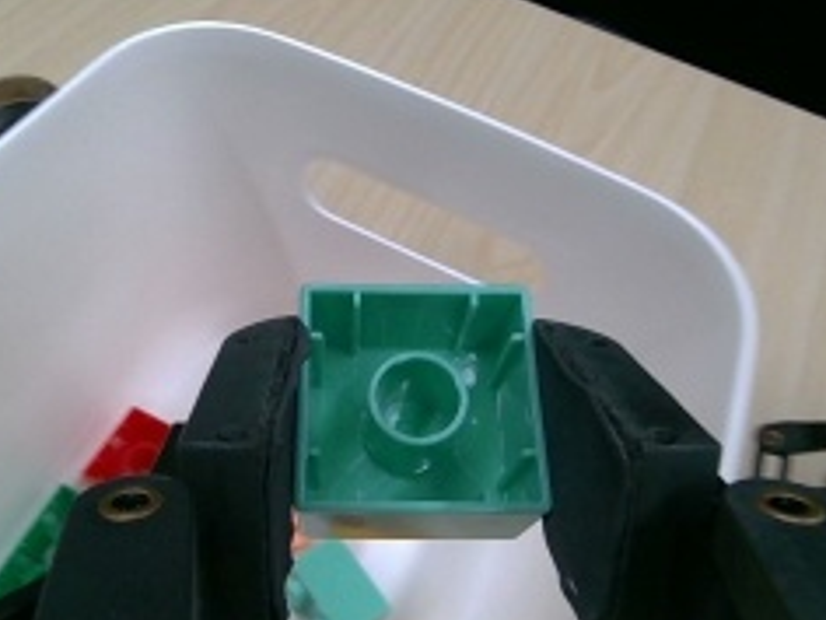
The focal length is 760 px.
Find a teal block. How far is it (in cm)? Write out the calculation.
Location: (334, 600)
Endpoints: (301, 616), (365, 573)
Apparent size = √((365 - 301)² + (616 - 573)²) = 77 px
Real size ≈ 2.6 cm
Distance from the camera = focal length · real size / apparent size = 760 · 2.6 / 77 = 25.7 cm
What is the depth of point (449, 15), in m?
0.470
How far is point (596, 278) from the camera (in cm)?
22.3
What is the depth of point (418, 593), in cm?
28.0
